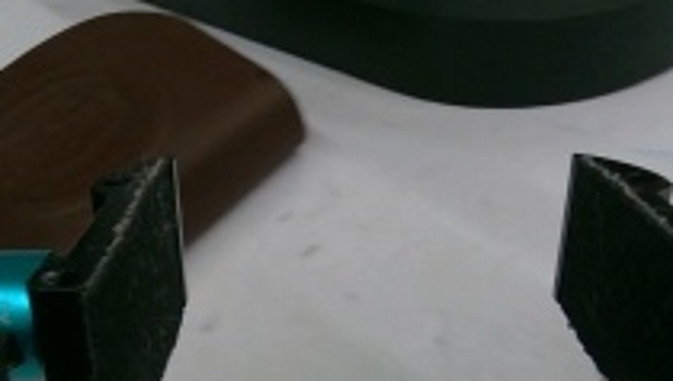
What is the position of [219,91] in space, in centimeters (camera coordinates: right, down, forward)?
(-3.2, -2.7, 19.2)

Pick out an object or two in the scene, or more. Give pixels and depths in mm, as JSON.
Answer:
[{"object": "pouch", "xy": [84, 136], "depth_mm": 185}]

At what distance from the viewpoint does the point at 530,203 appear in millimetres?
183

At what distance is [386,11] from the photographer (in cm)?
20.4

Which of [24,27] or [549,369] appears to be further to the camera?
[24,27]

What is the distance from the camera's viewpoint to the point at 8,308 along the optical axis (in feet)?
0.255

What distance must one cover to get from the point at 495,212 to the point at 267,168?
6.4 cm

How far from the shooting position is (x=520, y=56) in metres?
0.198

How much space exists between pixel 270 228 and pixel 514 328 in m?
0.070

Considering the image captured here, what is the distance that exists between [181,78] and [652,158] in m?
0.130

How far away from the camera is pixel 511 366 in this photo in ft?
0.495

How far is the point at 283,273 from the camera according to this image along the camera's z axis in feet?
0.584

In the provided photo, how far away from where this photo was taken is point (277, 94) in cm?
19.4

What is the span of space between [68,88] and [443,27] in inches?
4.26

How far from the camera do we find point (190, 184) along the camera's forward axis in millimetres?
180

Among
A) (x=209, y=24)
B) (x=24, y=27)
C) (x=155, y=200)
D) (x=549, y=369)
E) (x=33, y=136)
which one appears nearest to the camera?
(x=155, y=200)

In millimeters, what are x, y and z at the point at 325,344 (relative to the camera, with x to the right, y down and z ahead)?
(-3, 36, 161)

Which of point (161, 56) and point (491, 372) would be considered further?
point (161, 56)
